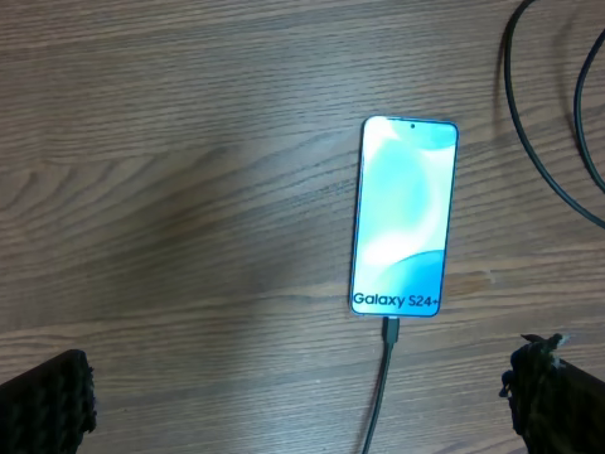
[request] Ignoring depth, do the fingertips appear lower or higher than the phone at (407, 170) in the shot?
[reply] lower
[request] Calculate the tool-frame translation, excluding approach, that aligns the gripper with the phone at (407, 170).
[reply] right by 9.3 cm, then down by 2.9 cm
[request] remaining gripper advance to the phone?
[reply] approximately 23.8 cm
